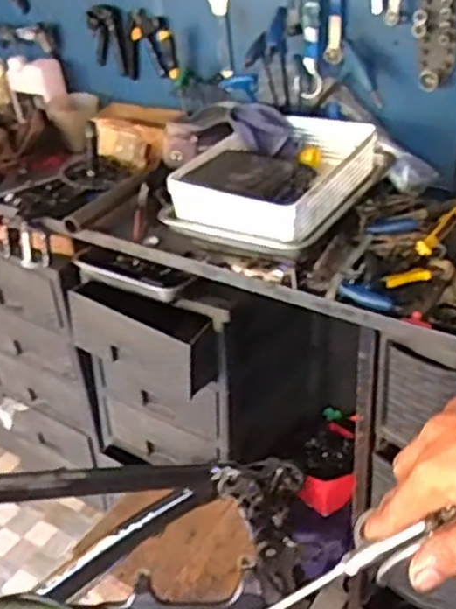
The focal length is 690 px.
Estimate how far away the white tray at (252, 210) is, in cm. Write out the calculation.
Edge pixels: (168, 175), (371, 175)
Physical span ~ 35.7 cm
Span in pixels = 371 - 168 = 203 px
Distance = focal length * physical span / span in pixels = 690 * 35.7 / 203 = 121.3 cm
